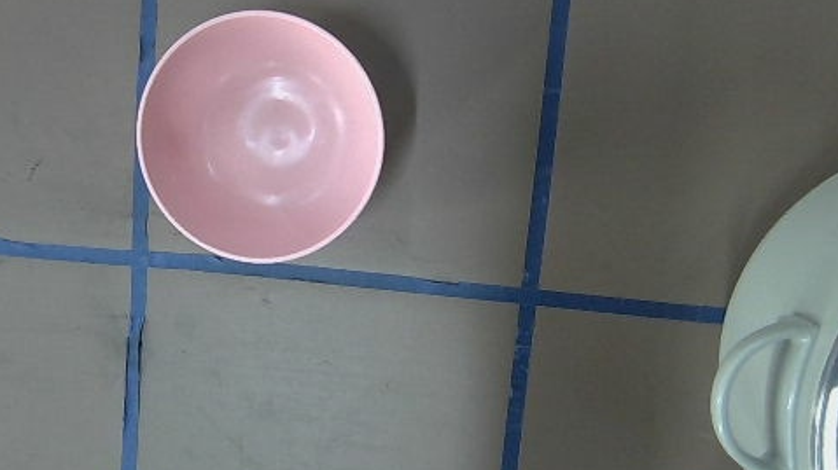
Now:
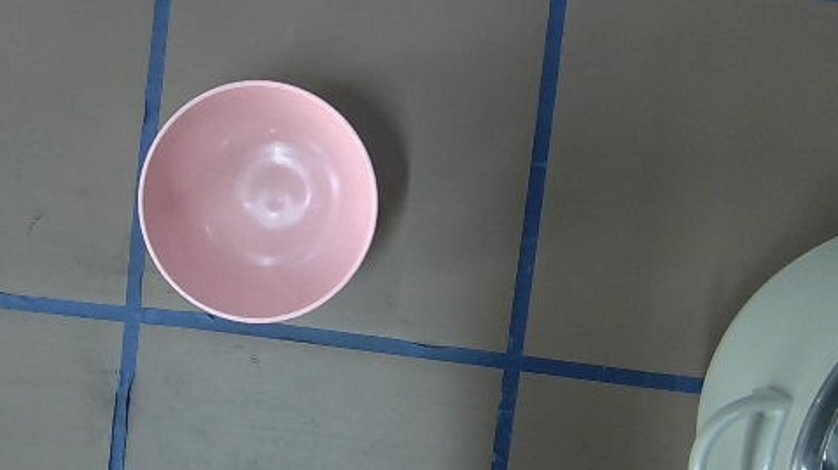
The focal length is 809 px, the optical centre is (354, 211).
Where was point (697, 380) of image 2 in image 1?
[719, 309]
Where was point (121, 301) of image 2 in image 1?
[127, 245]
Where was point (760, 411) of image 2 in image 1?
[786, 338]
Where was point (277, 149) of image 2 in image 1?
[278, 83]
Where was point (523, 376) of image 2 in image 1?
[539, 310]
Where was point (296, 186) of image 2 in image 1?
[300, 121]
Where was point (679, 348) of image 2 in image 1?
[700, 278]
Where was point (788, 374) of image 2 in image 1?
[815, 301]
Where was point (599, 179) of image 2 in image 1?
[616, 103]
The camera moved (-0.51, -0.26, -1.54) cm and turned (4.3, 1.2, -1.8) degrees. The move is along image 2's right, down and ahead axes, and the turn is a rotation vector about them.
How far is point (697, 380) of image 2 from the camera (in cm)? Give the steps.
Match in image 1: (719, 309)
Lens distortion: small
Without the rotation = (719, 309) rotated by (-4.3, -1.2, 1.8) degrees = (699, 381)
Parallax in x = 699 - 697 = 2 px, too small to triangulate
Estimated depth: about 48.0 cm
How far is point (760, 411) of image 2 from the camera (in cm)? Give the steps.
Match in image 1: (786, 338)
Lens distortion: small
Without the rotation = (786, 338) rotated by (-4.3, -1.2, 1.8) degrees = (766, 413)
Parallax in x = 766 - 760 = 6 px, too small to triangulate
Estimated depth: about 36.4 cm
